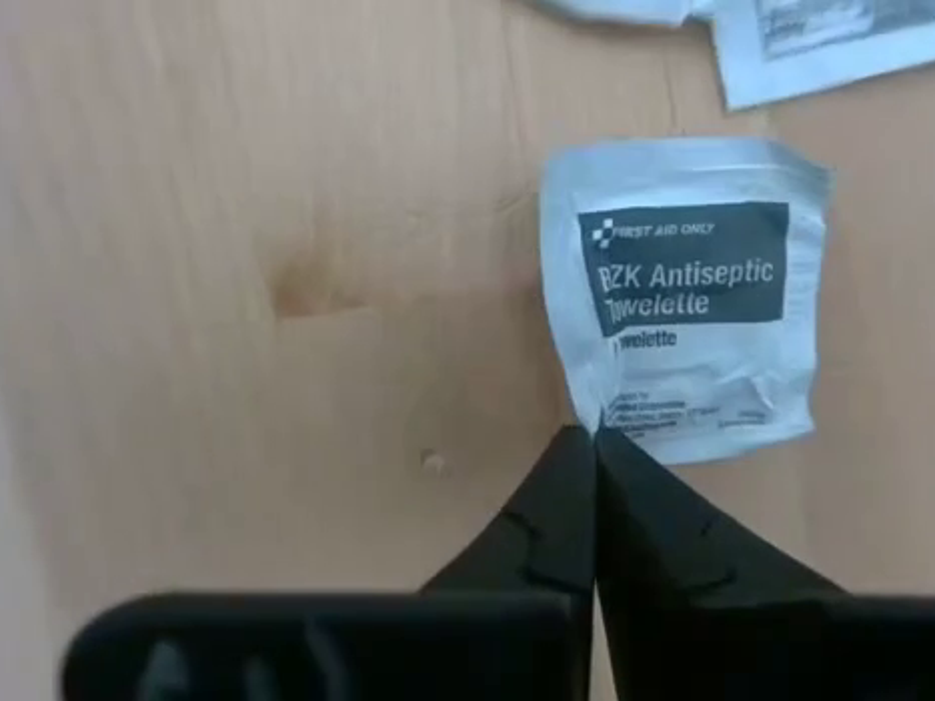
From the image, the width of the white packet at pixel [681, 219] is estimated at two inches.
